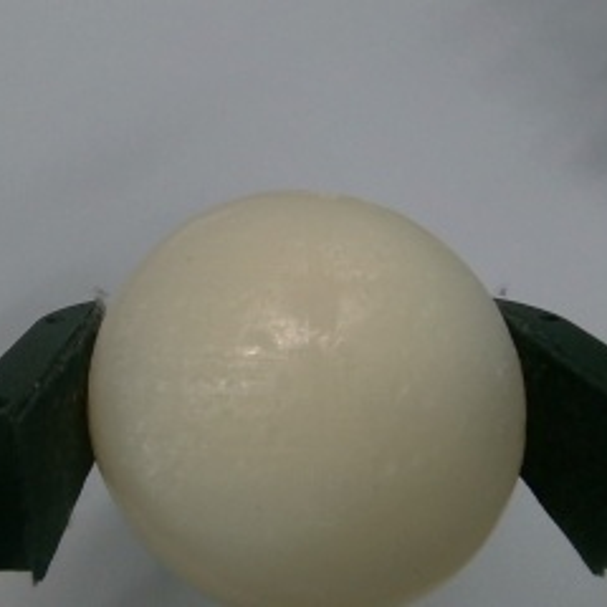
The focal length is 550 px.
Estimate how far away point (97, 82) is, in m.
0.213
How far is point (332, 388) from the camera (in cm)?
6.8
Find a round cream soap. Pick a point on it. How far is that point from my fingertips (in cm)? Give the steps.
Where the fingertips would meet: pixel (287, 335), depth: about 11.2 cm
Round cream soap: pixel (307, 388), depth: about 6.8 cm
Forward = object depth - fingertip depth = 6.8 - 11.2 = -4.4 cm
Right of the fingertips: about -0.2 cm
Down from the fingertips: about 0.4 cm
Distance = sqrt(forward^2 + right^2 + down^2) = sqrt((-4.4)^2 + (-0.2)^2 + 0.4^2) = 4.4 cm
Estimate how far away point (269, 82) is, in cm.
21.9
